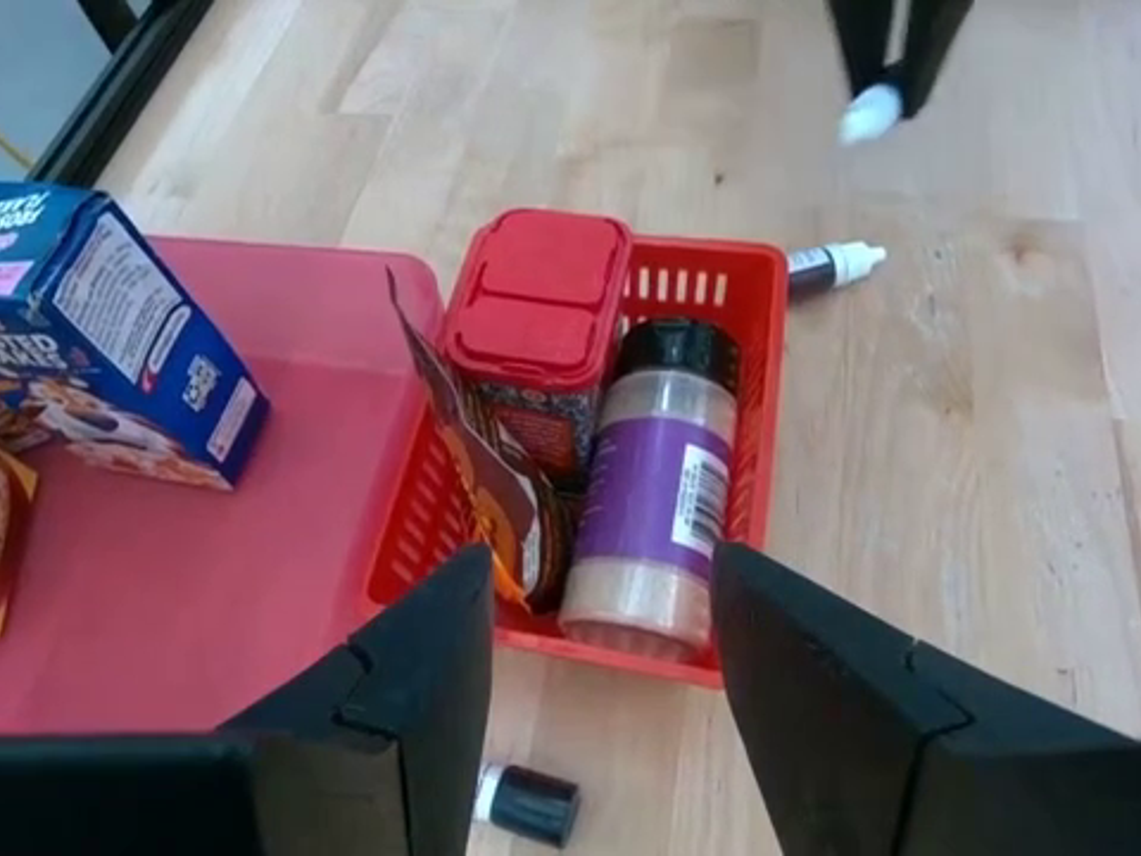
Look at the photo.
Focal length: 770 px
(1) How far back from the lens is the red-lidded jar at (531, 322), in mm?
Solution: approx. 230 mm
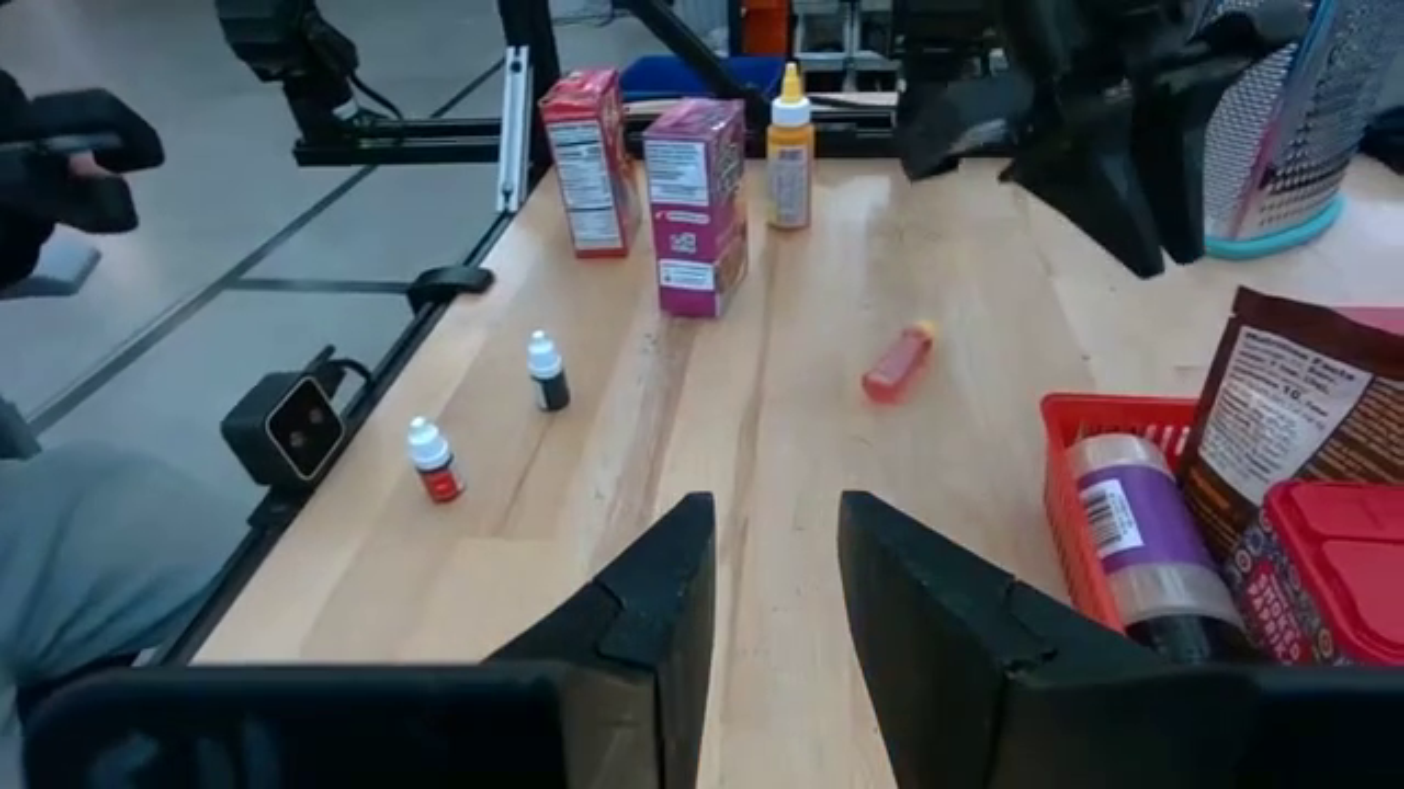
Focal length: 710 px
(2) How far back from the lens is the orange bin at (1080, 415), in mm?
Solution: approx. 308 mm
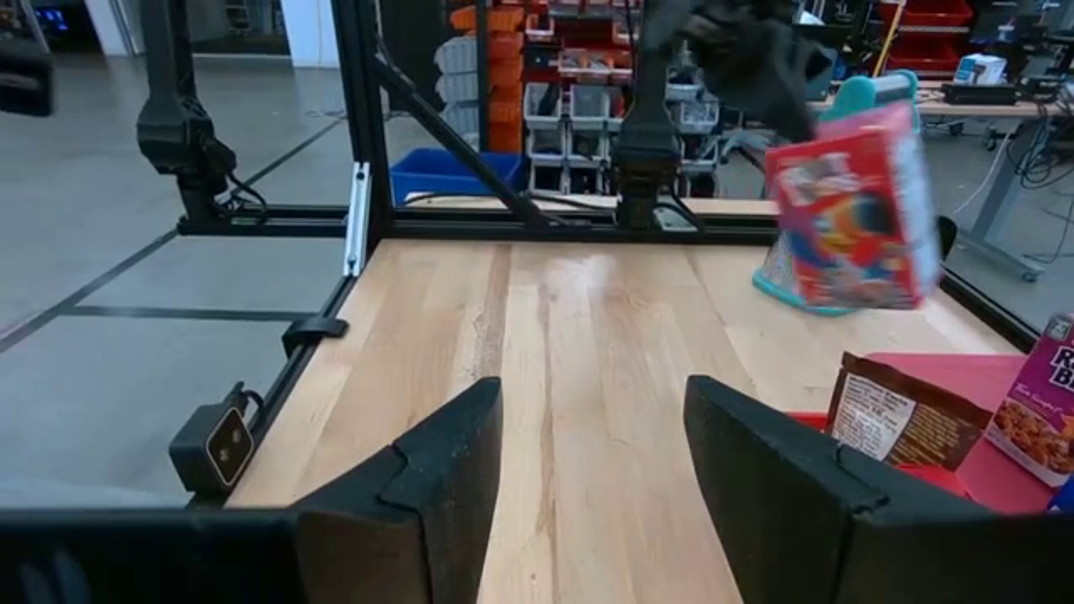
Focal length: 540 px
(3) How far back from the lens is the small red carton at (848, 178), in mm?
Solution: approx. 318 mm
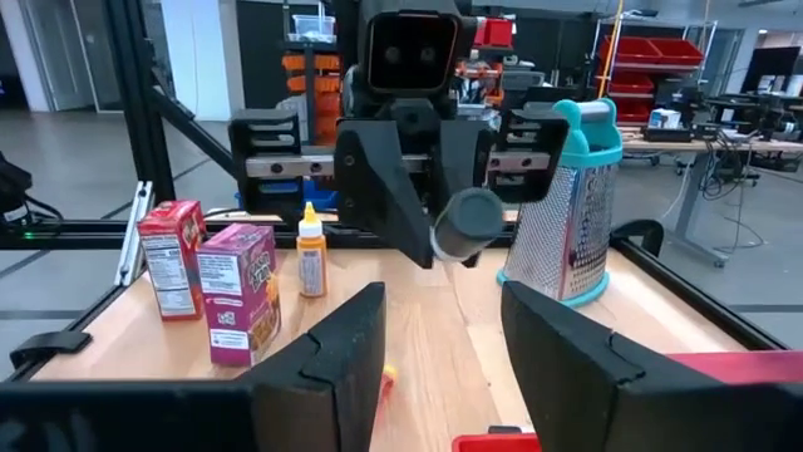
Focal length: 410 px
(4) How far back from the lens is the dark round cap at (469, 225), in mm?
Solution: approx. 128 mm
